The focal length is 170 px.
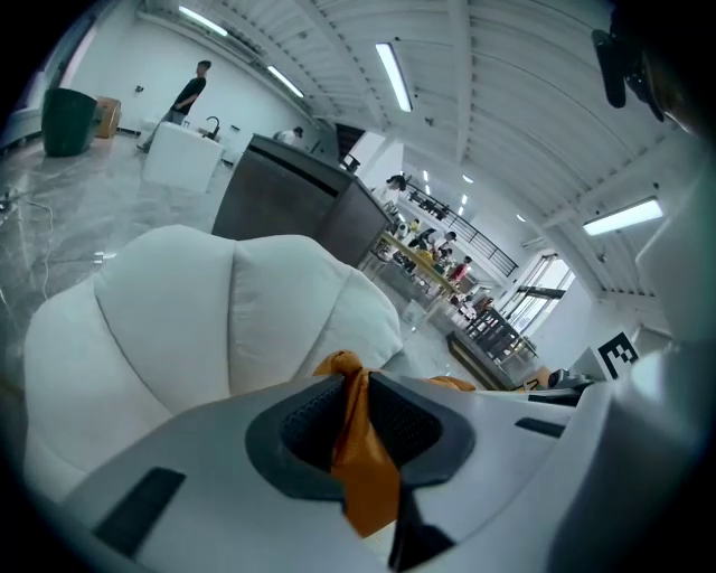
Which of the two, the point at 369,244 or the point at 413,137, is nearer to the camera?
the point at 369,244

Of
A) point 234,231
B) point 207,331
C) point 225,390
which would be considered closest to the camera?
point 207,331

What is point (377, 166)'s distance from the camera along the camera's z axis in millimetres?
3254

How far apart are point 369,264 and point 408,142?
2.721 meters

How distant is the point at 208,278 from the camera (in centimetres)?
23.2

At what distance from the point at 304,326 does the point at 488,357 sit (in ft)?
12.407

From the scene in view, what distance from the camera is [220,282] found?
0.250m

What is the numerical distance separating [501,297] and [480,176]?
3.612m

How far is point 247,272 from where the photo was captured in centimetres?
27.6

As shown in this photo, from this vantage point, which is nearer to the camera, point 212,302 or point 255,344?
point 212,302

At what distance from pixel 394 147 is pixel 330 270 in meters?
4.202

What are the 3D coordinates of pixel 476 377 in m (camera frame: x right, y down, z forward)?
(1.851, 1.419, 2.106)

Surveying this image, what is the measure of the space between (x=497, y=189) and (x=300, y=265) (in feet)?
11.875

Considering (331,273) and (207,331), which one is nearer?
(207,331)

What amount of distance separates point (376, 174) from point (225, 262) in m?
4.087

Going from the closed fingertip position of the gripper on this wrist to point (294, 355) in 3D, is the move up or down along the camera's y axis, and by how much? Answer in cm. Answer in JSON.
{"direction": "down", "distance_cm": 9.3}

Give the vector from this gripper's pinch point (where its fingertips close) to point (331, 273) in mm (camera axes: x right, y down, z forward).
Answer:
(-61, -80, 254)

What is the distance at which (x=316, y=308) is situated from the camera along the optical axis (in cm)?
34.6

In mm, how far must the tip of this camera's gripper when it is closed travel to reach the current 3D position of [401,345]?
380

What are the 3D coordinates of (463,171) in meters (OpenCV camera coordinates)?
(1.966, -2.092, 2.441)

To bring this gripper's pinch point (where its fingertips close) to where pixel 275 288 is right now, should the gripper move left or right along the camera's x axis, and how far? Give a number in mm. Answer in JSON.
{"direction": "left", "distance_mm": 157}

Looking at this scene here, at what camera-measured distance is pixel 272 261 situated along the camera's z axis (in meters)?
0.299

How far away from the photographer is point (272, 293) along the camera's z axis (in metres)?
0.295

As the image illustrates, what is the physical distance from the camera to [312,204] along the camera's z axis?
0.509 meters

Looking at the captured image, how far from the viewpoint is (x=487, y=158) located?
2.000 m

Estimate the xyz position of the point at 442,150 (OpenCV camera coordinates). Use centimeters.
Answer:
(165.1, -259.7, 251.9)

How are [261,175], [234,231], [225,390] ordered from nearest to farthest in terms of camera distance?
[225,390]
[261,175]
[234,231]
